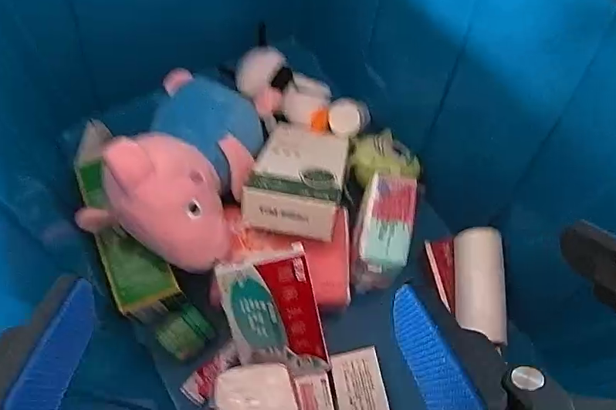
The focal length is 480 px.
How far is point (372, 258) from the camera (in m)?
0.360
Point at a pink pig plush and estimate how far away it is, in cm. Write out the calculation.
Pixel: (165, 179)
Edges: (111, 140), (240, 192)
Span in the image = sqrt((240 - 111)^2 + (192 - 140)^2) = 139 px
True span: about 11.1 cm
Depth = focal length * true span / span in the image = 480 * 11.1 / 139 = 38.3 cm
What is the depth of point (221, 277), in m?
0.357
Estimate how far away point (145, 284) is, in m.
0.365
